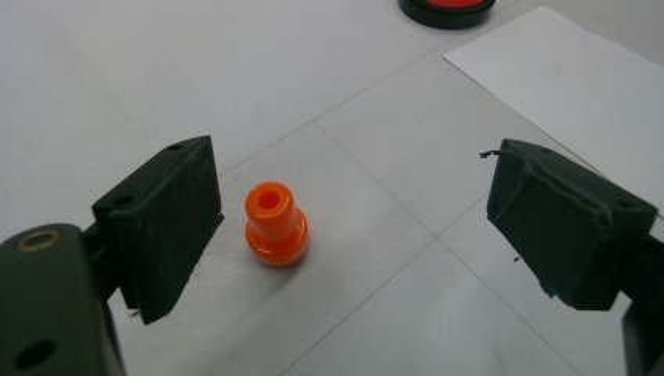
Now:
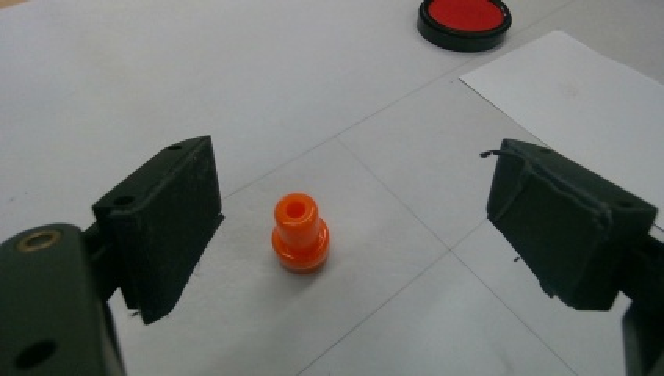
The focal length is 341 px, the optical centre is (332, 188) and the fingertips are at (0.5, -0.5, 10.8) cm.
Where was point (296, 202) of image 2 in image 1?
[269, 193]
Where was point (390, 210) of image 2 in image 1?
[373, 197]
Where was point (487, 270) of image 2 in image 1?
[477, 258]
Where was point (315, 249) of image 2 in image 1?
[293, 242]
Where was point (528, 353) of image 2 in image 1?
[521, 344]
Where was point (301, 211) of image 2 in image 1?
[274, 202]
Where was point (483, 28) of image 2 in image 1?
[467, 4]
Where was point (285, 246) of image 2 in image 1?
[260, 240]
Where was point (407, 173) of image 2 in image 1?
[391, 157]
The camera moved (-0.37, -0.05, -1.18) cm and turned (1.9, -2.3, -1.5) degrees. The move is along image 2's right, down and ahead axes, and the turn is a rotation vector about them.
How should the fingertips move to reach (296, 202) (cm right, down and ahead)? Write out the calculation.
Same point in image 1: (269, 193)
Lens distortion: small
Corrected for the turn = (269, 193) rotated by (-1.9, 2.3, 1.5) degrees = (283, 203)
Parallax in x = 283 − 296 = -13 px
Pixels from centre = 283 − 332 = -49 px
Depth = (focal length × move right − pixels from centre × move ahead) / parallax = (341 × (-0.37) − (-49) × (-1.18)) / (-13) = (-126.17 − 57.82) / (-13) = -183.99 / (-13) = 14.2 cm
Right of the camera = (x − centre x) × depth / focal length = (296 − 332) × 14.2 / 341 = -1.5 cm
Down from the camera = (y − centre y) × depth / focal length = (202 − 188) × 14.2 / 341 = 0.6 cm
Offset = (right, down, depth) − fingertips = (-1.5, 0.6, 14.2) − (0.5, -0.5, 10.8) = (-2.0, 1.1, 3.4) cm
Is that point where the fingertips would close? no
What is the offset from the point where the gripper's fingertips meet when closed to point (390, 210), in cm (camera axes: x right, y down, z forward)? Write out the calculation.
Same point in image 1: (373, 197)
Lens distortion: small
Corrected for the turn = (373, 197) rotated by (-1.9, 2.3, 1.5) degrees = (387, 210)
Parallax in x = 387 − 390 = -3 px, too small to triangulate
Estimated depth ≈ 17.5 cm
Right of the camera = (x − centre x) × depth / focal length = (390 − 332) × 17.5 / 341 = 3.0 cm
Down from the camera = (y − centre y) × depth / focal length = (210 − 188) × 17.5 / 341 = 1.1 cm
Offset = (right, down, depth) − fingertips = (3.0, 1.1, 17.5) − (0.5, -0.5, 10.8) = (2.5, 1.6, 6.7) cm
Is that point where the fingertips would close? no
